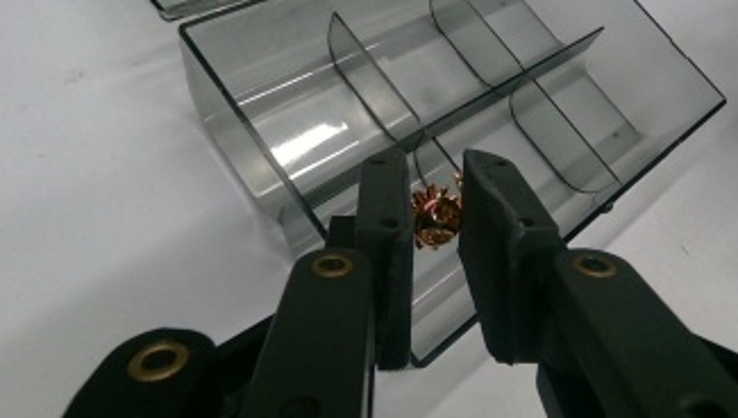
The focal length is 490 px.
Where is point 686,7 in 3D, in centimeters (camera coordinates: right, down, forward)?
(19.9, -12.6, 29.1)

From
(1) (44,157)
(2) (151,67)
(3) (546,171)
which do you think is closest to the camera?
(1) (44,157)

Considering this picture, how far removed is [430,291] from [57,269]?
123mm

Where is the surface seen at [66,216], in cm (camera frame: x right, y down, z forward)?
(-9.9, 0.2, 16.8)

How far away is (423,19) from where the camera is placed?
0.750ft

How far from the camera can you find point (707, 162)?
0.24 m

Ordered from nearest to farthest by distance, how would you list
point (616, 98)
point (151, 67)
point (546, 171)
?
point (151, 67) → point (546, 171) → point (616, 98)

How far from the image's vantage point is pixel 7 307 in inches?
6.10

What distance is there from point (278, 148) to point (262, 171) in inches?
1.40

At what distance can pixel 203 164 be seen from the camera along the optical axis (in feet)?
0.61

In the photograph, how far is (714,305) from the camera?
0.21 meters

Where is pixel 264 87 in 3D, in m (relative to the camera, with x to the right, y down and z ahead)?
(-0.041, -0.049, 0.198)

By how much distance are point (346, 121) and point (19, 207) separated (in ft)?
0.38

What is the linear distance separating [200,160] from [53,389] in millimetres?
84

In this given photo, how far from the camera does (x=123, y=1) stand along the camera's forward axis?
202 mm

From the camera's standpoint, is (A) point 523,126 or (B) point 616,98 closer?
(A) point 523,126

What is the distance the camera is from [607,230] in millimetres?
213

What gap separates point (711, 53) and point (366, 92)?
22.8 cm

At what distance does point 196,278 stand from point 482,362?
0.343 ft

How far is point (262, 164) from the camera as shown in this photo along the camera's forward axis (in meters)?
0.15

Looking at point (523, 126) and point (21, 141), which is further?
point (523, 126)

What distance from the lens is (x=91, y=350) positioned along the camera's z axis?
0.511 feet

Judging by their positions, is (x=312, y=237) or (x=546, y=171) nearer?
(x=312, y=237)
